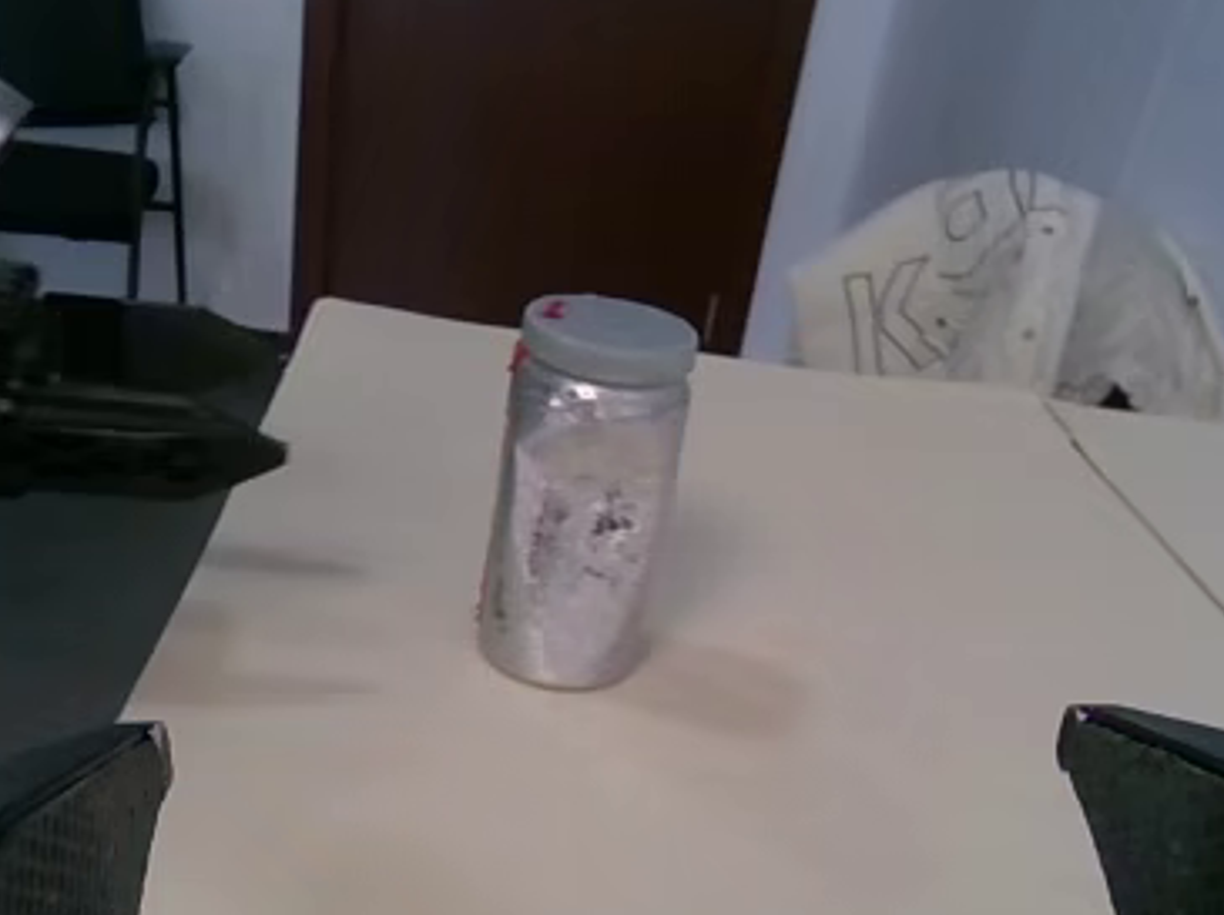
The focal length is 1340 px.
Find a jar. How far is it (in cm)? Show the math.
Position in the image: (581, 491)
Edge pixels: (554, 690), (613, 299)
Size in the image = √((613 − 554)² + (690 − 299)²) = 395 px
True size ≈ 11.6 cm
Depth = focal length × true size / size in the image = 1340 × 11.6 / 395 = 39.4 cm
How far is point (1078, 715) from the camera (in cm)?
10.0
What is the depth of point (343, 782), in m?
0.352
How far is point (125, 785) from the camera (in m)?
0.091
